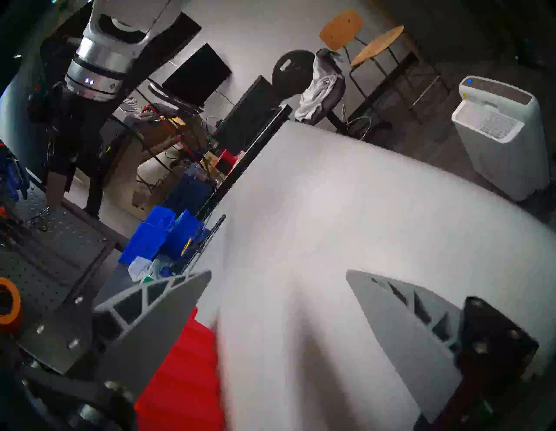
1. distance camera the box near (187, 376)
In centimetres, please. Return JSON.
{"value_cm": 15.4}
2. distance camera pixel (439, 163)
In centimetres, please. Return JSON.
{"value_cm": 109.2}
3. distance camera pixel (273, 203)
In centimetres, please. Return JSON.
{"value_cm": 31.8}
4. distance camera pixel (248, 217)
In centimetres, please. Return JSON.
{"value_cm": 37.3}
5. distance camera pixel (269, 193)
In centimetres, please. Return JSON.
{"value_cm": 35.6}
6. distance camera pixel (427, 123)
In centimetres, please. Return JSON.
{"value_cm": 132.9}
